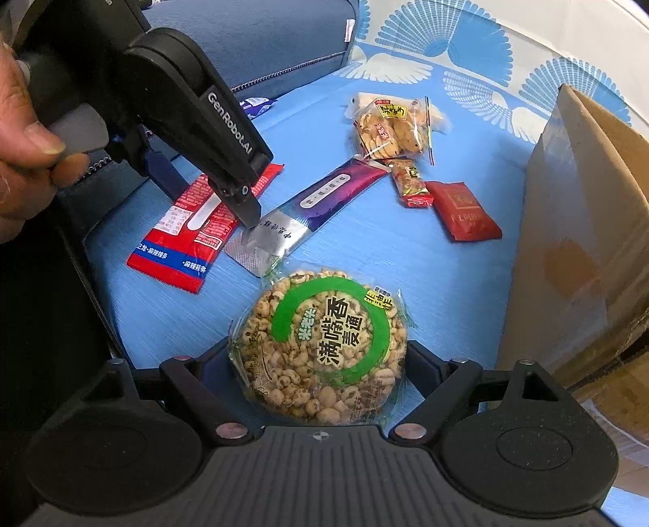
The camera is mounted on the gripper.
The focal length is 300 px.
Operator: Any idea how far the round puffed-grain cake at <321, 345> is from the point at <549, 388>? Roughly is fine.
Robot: ~3 inches.
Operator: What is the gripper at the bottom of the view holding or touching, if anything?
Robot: The gripper's open jaws are on either side of the round puffed-grain cake package, but it's not clear whether they are touching it.
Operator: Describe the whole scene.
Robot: Several packaged snacks, including a round puffed-grain cake and some narrow packets, lie on a blue cloth with white and blue fan-like patterns. A cardboard box stands on the right, and a hand holding a black device labelled Gengsige reaches in from the upper left. Black gripper jaws are visible along the bottom edge.
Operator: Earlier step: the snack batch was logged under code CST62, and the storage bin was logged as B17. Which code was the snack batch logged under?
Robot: The snack batch was logged under code CST62.
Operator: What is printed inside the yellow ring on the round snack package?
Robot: The ring on the round package is green, not yellow, and there is Chinese writing inside it.
